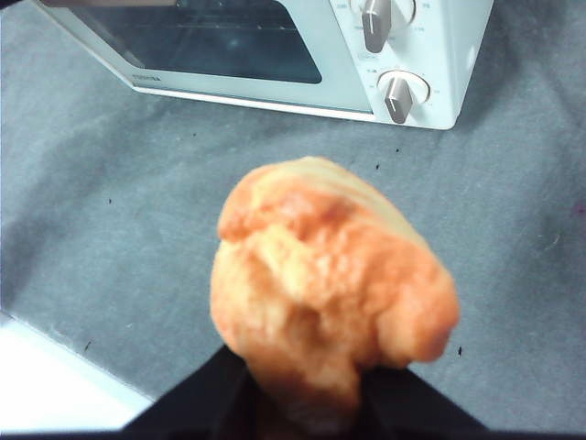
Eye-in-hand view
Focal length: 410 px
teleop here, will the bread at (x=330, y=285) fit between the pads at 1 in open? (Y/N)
N
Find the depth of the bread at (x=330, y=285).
Estimated at 76 mm.
